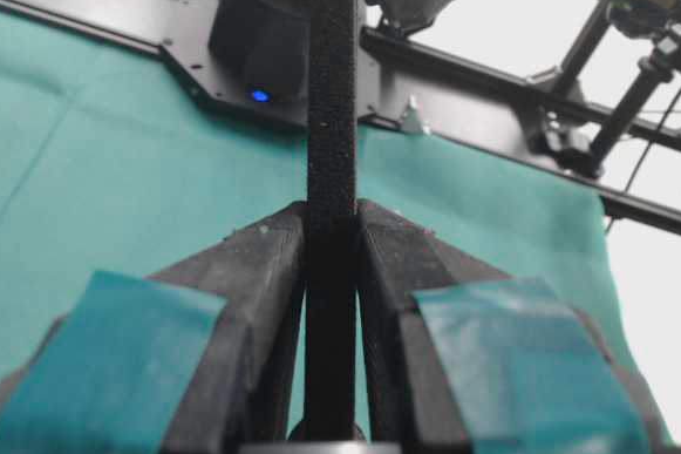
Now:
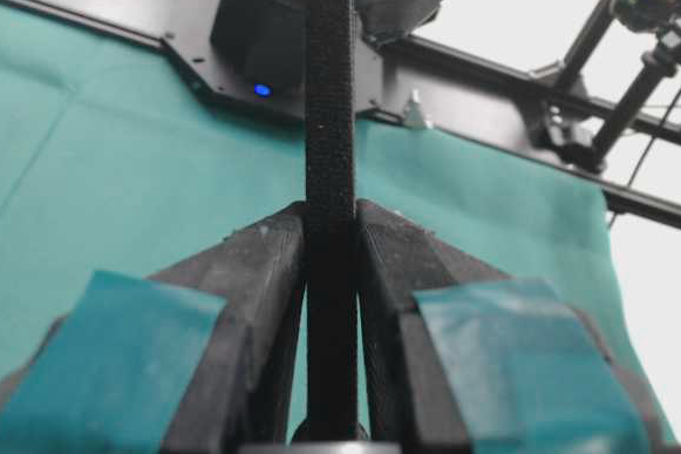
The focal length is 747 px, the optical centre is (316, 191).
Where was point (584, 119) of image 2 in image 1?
[581, 124]
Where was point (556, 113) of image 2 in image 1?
[553, 118]
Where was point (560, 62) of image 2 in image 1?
[557, 68]
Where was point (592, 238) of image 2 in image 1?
[590, 243]
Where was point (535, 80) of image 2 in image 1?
[532, 85]
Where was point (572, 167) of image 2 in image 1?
[569, 172]
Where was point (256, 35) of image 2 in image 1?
[254, 41]
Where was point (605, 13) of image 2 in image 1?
[601, 19]
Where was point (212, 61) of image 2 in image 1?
[210, 67]
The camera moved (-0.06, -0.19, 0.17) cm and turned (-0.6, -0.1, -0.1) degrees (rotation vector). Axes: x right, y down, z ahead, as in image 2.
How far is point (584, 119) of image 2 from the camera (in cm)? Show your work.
In image 1: (581, 124)
Lens distortion: small
Without the rotation = (581, 124) rotated by (0.6, 0.1, 0.1) degrees = (583, 117)
Disparity in y = 117 - 119 = -2 px, too small to triangulate
Depth ≈ 81.4 cm
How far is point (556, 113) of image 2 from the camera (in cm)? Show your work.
In image 1: (553, 118)
Lens distortion: small
Without the rotation = (553, 118) rotated by (0.6, 0.1, 0.1) degrees = (555, 110)
Disparity in y = 110 - 113 = -3 px, too small to triangulate
Depth ≈ 80.2 cm
